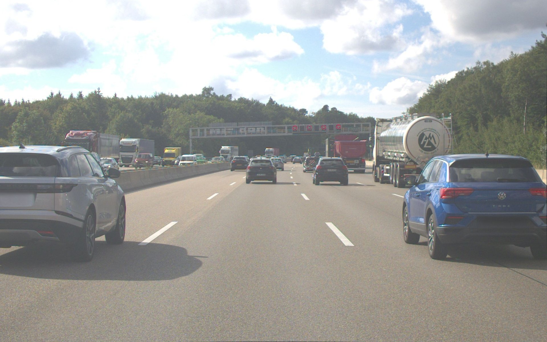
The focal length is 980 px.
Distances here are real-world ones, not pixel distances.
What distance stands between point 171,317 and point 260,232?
10.1 metres

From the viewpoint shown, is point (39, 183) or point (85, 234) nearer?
point (39, 183)

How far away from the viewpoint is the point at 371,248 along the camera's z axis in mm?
15965

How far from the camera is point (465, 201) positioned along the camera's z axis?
12626 millimetres

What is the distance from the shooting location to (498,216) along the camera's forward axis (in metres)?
12.4

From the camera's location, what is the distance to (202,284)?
11.5 metres

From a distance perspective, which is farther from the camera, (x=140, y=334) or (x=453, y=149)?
(x=453, y=149)

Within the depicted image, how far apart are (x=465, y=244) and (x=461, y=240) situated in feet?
0.28

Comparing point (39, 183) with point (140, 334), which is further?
point (39, 183)

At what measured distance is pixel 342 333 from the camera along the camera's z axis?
8.46 meters

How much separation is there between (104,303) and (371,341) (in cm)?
322

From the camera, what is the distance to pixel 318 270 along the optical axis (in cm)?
1288

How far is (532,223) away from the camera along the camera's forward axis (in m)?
12.3

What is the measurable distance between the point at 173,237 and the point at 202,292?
24.5 feet

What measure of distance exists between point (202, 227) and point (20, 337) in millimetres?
12787

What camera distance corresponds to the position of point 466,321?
9.03 m

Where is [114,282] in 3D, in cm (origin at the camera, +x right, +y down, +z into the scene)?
(-190, 138, 1176)

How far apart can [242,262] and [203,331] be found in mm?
5710

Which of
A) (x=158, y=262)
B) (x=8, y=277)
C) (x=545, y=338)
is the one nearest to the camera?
(x=545, y=338)

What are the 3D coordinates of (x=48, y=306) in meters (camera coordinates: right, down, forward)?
(-2.26, 1.39, 9.87)

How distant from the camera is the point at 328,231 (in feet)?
64.5

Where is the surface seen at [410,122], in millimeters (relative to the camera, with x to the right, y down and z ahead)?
(7763, -2519, 54502)

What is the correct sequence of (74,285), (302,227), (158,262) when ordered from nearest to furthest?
1. (74,285)
2. (158,262)
3. (302,227)
